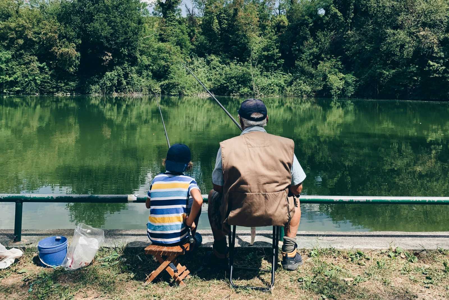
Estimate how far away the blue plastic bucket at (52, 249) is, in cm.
295.3
